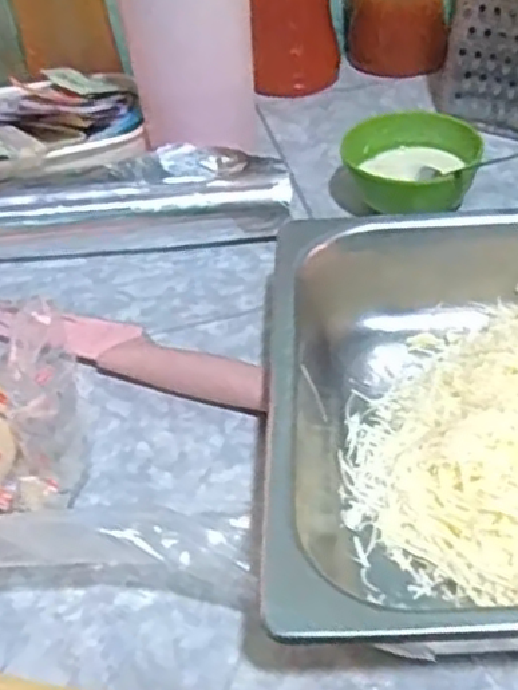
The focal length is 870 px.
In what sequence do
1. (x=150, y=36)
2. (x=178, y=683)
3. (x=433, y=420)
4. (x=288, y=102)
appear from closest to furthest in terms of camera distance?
(x=178, y=683), (x=433, y=420), (x=150, y=36), (x=288, y=102)

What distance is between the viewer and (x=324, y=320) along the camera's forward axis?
18.86 inches

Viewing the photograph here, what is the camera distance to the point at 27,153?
22.80 inches

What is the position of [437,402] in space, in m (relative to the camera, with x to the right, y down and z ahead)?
(0.088, 0.028, 0.430)

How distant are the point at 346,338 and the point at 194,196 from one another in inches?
5.92

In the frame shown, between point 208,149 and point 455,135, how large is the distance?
0.547ft

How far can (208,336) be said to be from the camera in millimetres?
518

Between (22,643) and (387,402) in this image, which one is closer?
(22,643)

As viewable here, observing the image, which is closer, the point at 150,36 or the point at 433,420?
the point at 433,420

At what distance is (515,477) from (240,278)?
9.15 inches

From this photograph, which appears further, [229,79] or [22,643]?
[229,79]

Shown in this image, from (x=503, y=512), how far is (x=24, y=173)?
0.37 meters

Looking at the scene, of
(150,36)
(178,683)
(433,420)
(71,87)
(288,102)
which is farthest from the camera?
(288,102)

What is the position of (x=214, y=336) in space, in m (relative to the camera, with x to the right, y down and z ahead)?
(-0.026, -0.005, 0.517)

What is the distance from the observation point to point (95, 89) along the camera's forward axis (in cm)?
63.7

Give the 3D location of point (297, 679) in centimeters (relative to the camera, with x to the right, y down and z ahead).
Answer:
(1.6, 13.1, 35.2)

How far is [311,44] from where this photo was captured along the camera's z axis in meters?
0.73

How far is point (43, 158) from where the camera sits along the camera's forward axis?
583 millimetres

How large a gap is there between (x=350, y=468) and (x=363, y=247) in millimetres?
134

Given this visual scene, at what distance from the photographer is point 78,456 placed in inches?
17.95

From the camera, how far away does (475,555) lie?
0.36 metres

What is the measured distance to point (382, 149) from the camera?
1.946 feet
